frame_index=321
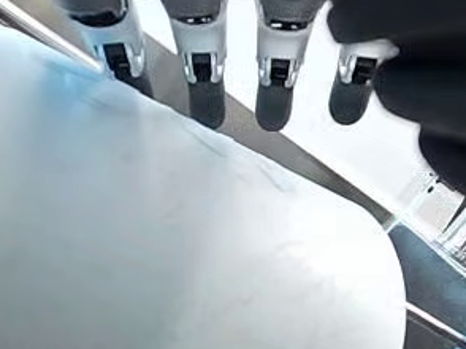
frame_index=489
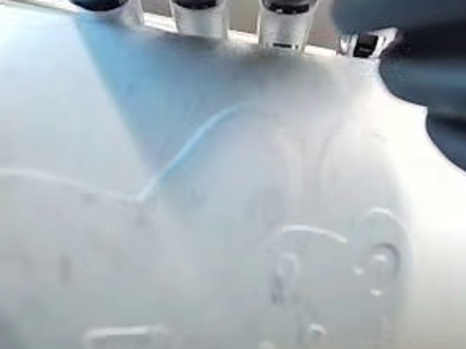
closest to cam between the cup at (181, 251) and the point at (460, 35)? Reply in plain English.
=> The point at (460, 35) is the nearer one.
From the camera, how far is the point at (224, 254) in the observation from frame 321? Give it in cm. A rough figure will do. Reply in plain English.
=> It's 12 centimeters away.
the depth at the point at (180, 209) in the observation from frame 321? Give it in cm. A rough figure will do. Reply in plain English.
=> Roughly 11 centimeters.
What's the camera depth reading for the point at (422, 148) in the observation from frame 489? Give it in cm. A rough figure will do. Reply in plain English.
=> Roughly 9 centimeters.
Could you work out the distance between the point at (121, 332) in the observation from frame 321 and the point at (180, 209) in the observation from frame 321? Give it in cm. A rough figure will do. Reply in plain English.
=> Approximately 3 centimeters.
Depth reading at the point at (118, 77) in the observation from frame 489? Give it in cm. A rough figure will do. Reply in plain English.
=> Maybe 9 centimeters.
